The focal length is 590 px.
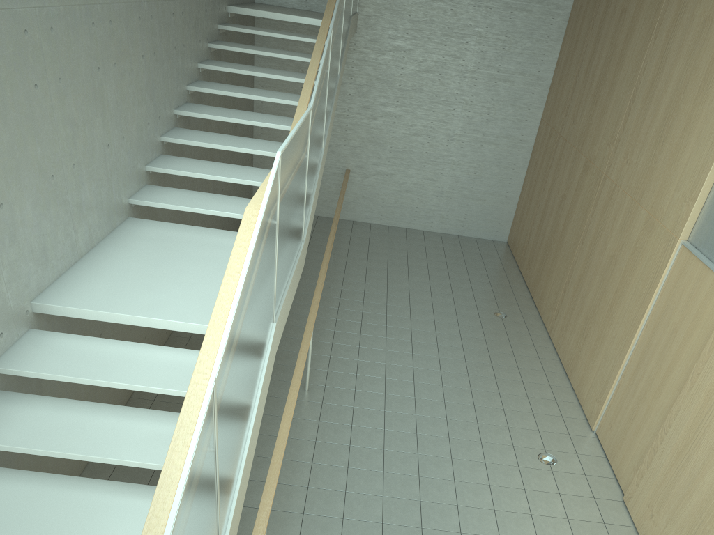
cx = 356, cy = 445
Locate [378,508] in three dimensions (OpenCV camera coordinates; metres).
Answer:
(0.18, 0.54, 4.94)

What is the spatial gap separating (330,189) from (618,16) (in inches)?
199

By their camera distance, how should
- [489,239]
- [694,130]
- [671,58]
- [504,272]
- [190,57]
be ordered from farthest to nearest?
[489,239] > [504,272] > [190,57] > [671,58] > [694,130]

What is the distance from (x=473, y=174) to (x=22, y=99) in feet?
27.3

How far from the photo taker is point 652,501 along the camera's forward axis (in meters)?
4.92

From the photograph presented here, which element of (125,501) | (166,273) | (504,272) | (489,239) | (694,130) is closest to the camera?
(125,501)

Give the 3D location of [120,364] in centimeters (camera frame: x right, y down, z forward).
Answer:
(-143, -49, 360)

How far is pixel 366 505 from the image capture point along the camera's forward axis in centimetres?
495

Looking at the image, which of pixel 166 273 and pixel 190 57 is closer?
pixel 166 273

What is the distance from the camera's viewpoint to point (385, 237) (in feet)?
33.9

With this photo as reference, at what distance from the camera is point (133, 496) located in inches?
125

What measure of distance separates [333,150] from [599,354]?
6.32 meters

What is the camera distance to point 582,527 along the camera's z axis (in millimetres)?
5060

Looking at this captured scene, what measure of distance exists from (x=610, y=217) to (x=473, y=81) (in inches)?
177

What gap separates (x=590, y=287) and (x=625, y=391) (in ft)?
5.52

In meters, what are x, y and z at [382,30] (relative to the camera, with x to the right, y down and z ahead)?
(0.39, -6.33, 9.06)

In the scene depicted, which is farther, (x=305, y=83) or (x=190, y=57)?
(x=190, y=57)

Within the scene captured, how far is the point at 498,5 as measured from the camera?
28.8ft

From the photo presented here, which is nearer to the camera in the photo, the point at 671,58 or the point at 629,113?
the point at 671,58

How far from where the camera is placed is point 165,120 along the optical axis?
5.77 m

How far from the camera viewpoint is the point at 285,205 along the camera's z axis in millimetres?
3662

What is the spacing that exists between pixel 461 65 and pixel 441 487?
24.8 feet

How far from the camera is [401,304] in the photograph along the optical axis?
8.19 metres
